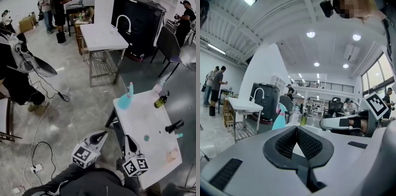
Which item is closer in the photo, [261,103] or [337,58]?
[261,103]

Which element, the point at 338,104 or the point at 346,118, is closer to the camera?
the point at 346,118

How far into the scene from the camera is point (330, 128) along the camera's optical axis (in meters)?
0.12

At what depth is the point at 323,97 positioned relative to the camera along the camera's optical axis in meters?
6.11

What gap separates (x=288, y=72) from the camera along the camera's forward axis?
296.20 inches

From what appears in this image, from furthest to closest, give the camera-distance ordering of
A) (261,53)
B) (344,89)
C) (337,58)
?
(344,89)
(337,58)
(261,53)

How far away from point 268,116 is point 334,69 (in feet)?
23.90

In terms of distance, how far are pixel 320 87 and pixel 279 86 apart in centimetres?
480.0

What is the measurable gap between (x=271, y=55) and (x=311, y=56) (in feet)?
14.89

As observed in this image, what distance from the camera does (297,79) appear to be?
8.23 m

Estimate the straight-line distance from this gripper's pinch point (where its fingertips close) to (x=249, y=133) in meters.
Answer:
1.25

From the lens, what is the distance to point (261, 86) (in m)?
1.37

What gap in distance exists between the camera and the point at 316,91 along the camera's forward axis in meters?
5.87

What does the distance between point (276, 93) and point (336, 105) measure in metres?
1.88

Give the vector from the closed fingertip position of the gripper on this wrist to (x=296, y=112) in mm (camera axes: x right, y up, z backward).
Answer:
(-17, -104, -491)

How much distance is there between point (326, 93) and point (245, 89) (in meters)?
6.11

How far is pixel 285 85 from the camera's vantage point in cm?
396.5

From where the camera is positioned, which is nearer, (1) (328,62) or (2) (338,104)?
(2) (338,104)

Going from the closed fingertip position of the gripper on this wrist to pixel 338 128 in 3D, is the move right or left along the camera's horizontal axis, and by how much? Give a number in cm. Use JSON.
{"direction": "right", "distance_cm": 9.0}

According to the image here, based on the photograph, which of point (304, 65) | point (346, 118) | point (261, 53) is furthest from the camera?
point (304, 65)

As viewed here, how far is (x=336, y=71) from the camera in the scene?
17.817 ft

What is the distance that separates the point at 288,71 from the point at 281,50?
116.10 inches

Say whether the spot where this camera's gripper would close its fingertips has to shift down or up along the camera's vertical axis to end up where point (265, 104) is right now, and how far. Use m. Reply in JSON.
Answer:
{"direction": "down", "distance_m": 0.097}

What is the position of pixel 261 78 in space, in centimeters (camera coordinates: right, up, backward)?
(-155.1, 83.5, -210.7)

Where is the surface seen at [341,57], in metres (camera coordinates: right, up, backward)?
(4.088, 3.777, -4.083)

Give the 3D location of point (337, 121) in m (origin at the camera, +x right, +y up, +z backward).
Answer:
(0.094, -0.056, -0.117)

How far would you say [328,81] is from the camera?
588.2 cm
